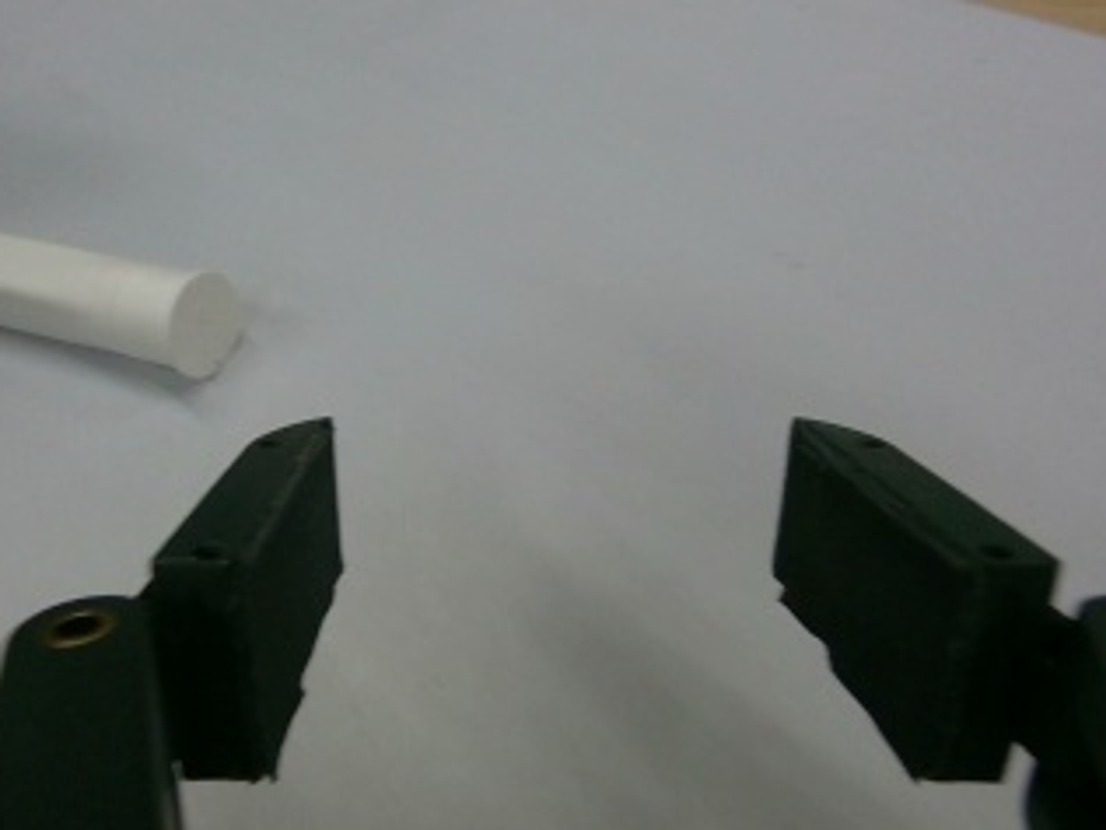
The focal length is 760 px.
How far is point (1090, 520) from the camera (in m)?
0.154
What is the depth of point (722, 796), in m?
0.127
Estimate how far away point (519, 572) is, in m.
0.155
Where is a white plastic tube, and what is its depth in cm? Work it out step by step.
Pixel: (155, 313)
Edges: (63, 342), (81, 249)
Size in the image = √((81 − 63)² + (342 − 249)²) = 95 px
Physical size ≈ 2.4 cm
Depth = focal length × physical size ÷ size in the image = 760 × 2.4 ÷ 95 = 19.2 cm
